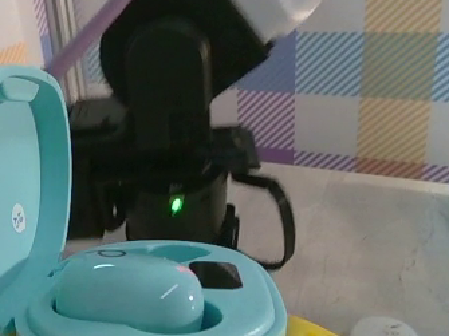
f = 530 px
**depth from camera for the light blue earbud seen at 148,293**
0.067 m

